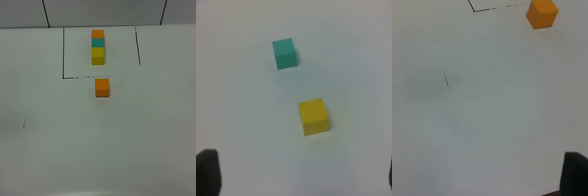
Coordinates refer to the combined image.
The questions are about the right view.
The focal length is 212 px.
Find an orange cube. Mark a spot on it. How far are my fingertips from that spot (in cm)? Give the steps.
Where the fingertips would meet: at (477, 162), depth ≈ 10.2 cm
Orange cube: at (542, 12), depth ≈ 41.2 cm
Forward = object depth - fingertip depth = 41.2 - 10.2 = 31.0 cm
Right of the fingertips ≈ 14.4 cm
Down from the fingertips ≈ -17.8 cm
Distance = √(forward² + right² + down²) = √(31.0² + 14.4² + (-17.8)²) = 38.5 cm
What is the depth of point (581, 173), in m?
0.08
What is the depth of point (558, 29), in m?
0.43
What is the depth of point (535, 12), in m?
0.42
